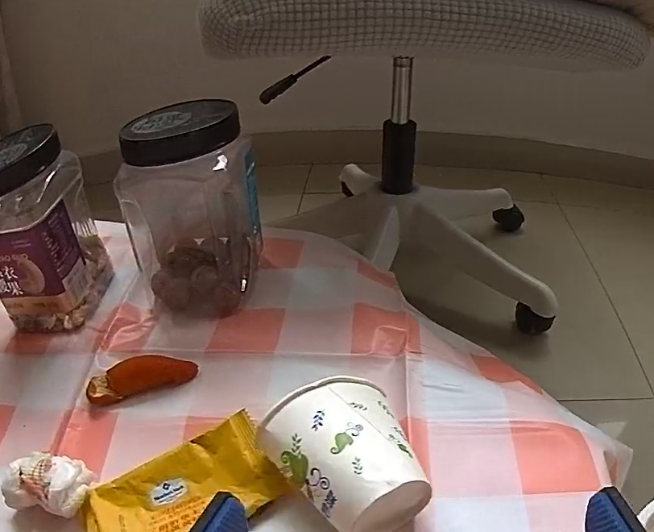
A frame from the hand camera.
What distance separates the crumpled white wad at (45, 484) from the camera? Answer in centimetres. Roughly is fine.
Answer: 25 centimeters
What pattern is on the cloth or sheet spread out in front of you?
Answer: Red and white checks
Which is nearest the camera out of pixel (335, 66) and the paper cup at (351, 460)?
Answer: The paper cup at (351, 460)
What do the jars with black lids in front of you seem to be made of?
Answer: They seem to be made of clear plastic.
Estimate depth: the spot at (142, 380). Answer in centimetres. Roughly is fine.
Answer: 34 centimeters
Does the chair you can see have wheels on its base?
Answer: Yes, the chair's base has black wheels.
